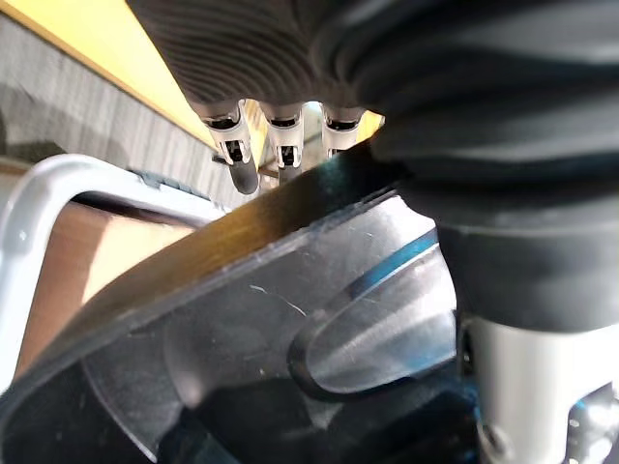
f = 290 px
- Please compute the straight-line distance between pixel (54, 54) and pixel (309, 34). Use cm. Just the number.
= 88.5
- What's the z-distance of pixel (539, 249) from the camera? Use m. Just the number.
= 0.050
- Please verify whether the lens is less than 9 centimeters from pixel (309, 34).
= yes
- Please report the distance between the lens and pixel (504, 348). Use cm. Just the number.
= 6.1
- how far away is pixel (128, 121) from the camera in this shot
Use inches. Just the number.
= 33.1
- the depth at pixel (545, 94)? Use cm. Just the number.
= 4.3
